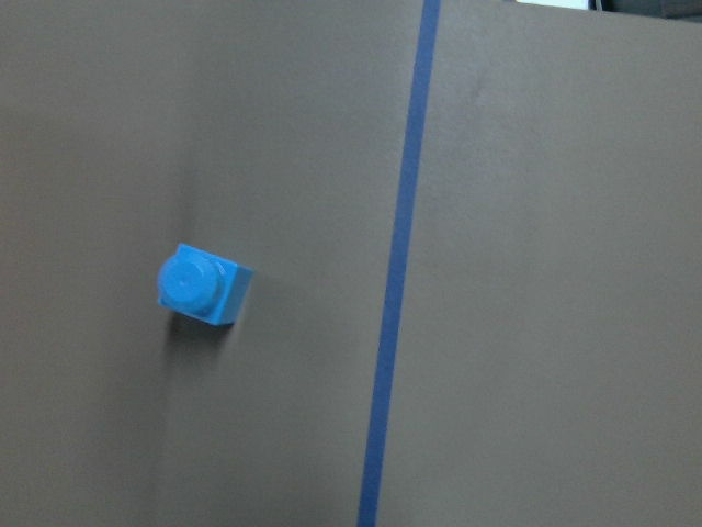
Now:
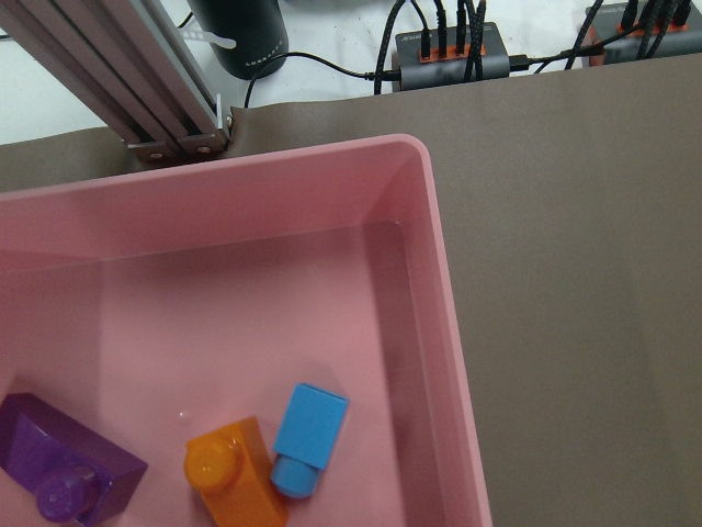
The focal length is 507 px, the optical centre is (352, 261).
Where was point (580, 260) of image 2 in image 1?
[148, 186]
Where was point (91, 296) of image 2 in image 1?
out of view
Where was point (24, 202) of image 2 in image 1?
out of view
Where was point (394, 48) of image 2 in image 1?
out of view
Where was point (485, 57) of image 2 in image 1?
out of view
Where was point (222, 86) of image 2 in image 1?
out of view
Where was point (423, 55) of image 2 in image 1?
out of view
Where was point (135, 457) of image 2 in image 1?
out of view
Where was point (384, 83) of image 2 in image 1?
out of view
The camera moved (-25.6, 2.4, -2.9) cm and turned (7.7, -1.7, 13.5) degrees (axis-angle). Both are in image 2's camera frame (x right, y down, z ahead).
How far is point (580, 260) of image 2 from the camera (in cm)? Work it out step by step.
Same point in image 1: (148, 186)
Lens distortion: small
Without the rotation = (148, 186) rotated by (-7.7, 1.7, -13.5) degrees = (162, 301)
Disparity in x = 162 - 580 = -418 px
Pixels from centre = 162 - 352 = -190 px
Depth = (focal length * move right - pixels from centre * move ahead) / disparity = (507 * (-25.6) - (-190) * (-2.9)) / (-418) = (-12979.2 - 551) / (-418) = -13530.2 / (-418) = 32.4 cm
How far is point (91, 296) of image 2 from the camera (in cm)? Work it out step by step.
Same point in image 1: out of view, so can't triangulate
Depth ~ 34.0 cm
